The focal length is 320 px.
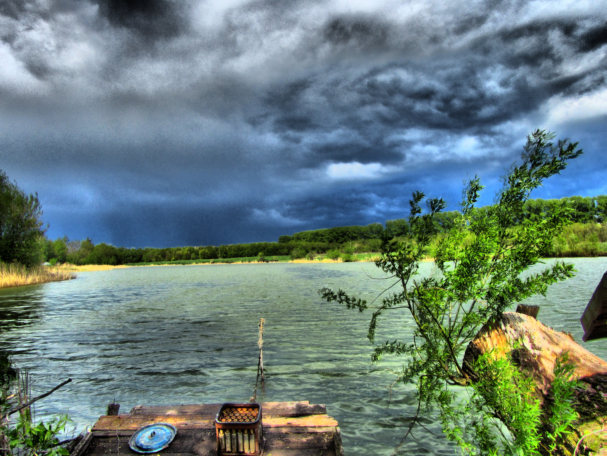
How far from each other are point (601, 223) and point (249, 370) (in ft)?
211

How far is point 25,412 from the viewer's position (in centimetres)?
377

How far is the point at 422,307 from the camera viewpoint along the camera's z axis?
13.8 ft

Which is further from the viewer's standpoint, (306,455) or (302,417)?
(302,417)

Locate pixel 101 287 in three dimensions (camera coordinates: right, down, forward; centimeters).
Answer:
(-1851, 543, 2934)

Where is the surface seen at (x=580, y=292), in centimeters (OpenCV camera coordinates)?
(1452, 338, 1680)

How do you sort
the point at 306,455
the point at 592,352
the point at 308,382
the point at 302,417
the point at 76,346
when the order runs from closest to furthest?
the point at 306,455, the point at 302,417, the point at 308,382, the point at 592,352, the point at 76,346

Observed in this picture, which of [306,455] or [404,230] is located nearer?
[306,455]

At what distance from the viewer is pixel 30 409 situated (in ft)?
15.8

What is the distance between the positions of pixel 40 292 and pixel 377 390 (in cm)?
2868

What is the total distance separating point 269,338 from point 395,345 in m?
4.43

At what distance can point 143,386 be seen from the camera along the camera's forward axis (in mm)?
6883

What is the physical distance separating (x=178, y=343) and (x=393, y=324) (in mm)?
7727

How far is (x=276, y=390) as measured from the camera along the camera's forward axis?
21.3 ft

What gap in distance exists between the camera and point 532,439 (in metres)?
2.80

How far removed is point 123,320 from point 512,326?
15.4 metres

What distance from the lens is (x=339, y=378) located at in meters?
7.09

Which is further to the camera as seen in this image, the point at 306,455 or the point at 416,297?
the point at 416,297

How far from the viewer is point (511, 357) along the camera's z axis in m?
3.61

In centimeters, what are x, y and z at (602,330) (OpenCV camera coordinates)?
(193, 66, 207)

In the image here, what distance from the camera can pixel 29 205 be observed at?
34.1 metres

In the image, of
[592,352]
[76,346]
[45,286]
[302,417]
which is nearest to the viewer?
[302,417]

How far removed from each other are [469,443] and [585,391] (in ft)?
3.95
